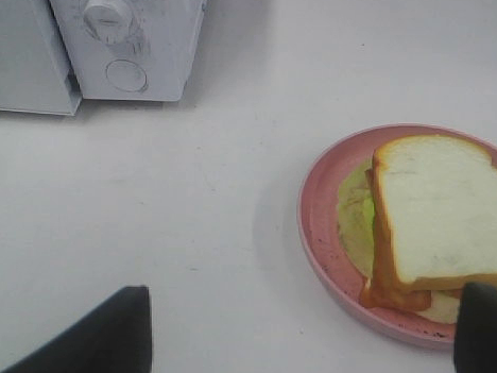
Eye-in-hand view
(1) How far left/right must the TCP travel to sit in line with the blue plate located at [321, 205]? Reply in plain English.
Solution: I can't spot any blue plate.
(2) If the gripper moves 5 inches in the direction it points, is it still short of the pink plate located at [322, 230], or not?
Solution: Yes
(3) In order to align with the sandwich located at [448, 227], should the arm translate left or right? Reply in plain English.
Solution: In this image, the sandwich located at [448, 227] sits on the gripper's right.
